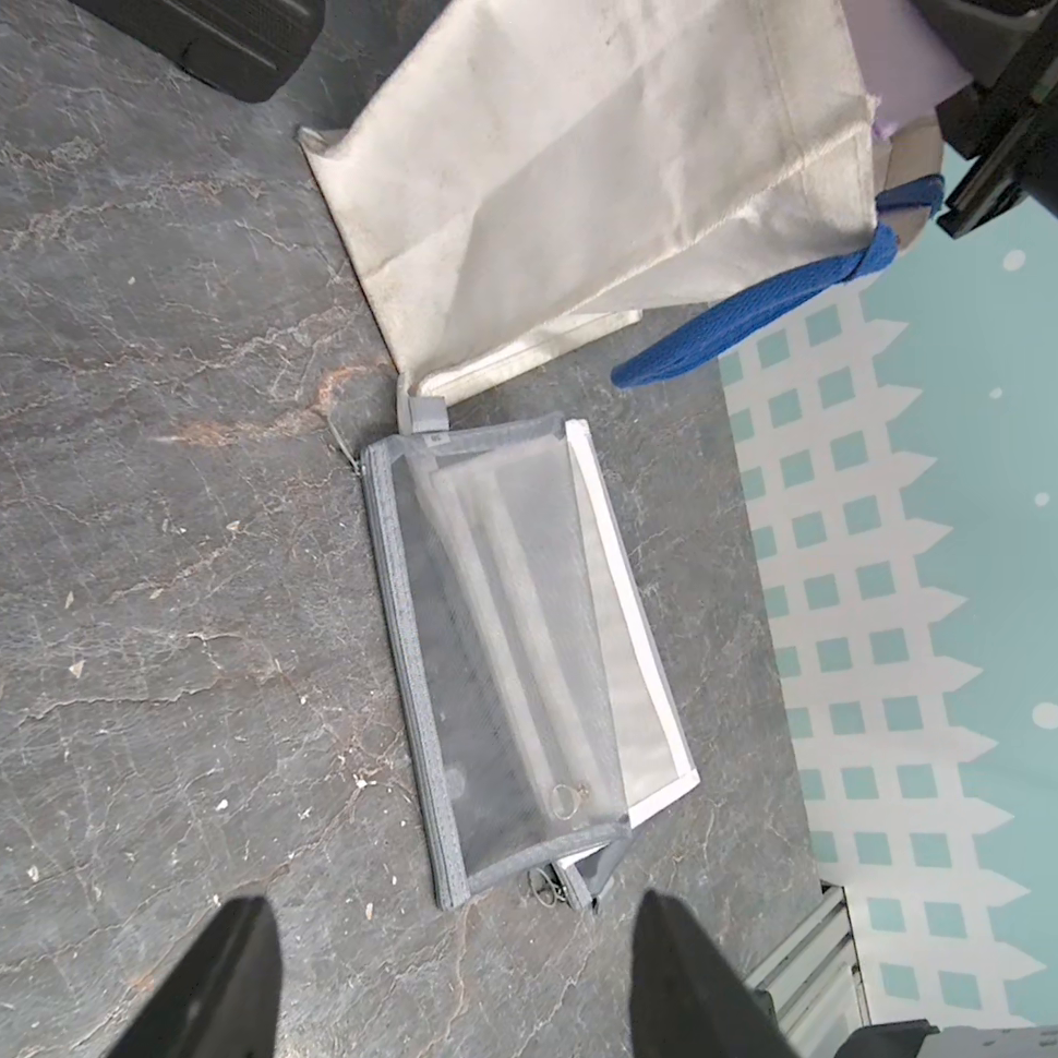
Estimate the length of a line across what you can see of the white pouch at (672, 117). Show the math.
Real span ≈ 24.6 cm
Edge pixels: (343, 240), (853, 51)
Apparent span = sqrt((853 - 343)^2 + (240 - 51)^2) = 544 px
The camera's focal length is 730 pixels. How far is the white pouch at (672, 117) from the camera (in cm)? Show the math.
Distance = focal length * real span / apparent span = 730 * 24.6 / 544 = 33.0 cm
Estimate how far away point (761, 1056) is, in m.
0.07
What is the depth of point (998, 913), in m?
0.65
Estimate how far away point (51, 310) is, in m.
0.29
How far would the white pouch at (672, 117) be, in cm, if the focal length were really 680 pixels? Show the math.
Distance = focal length * real span / apparent span = 680 * 24.6 / 544 = 30.8 cm
